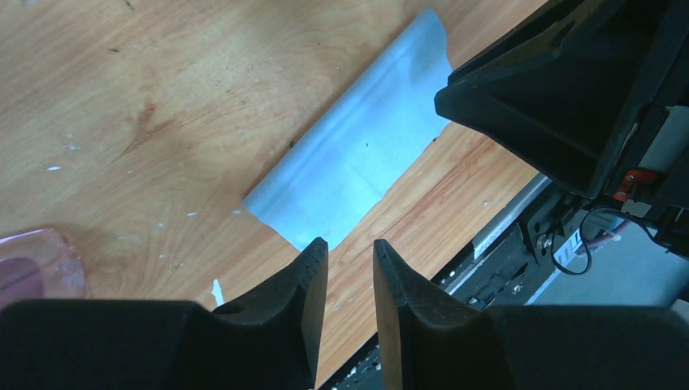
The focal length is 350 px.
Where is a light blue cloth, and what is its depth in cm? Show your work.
Pixel: (365, 142)
Edge pixels: (280, 233), (446, 56)
Size in pixels = √((446 - 280)² + (233 - 56)²) = 243 px
Real size ≈ 14.1 cm
Depth = focal length · real size / size in pixels = 350 · 14.1 / 243 = 20.3 cm
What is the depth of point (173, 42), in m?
0.141
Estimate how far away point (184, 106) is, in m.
0.151
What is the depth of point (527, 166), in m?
0.284
